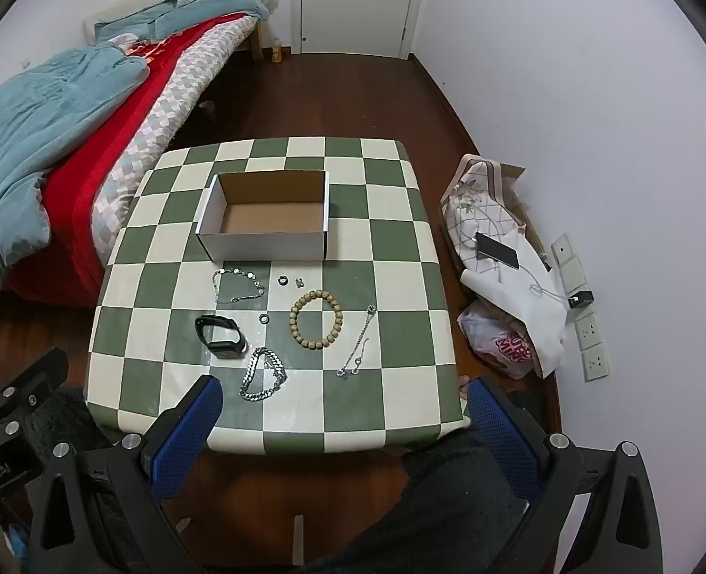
The surface at 193,65 or the surface at 274,518, which one's closer? surface at 274,518
Is the surface at 391,447 more than 20 cm from where the picture was taken? Yes.
Identify the one closer to the camera: the surface at 312,185 or the surface at 166,147. surface at 312,185
What's the range from the camera to the surface at 513,320, in centimetres? Round it. Leave out the unit. 66
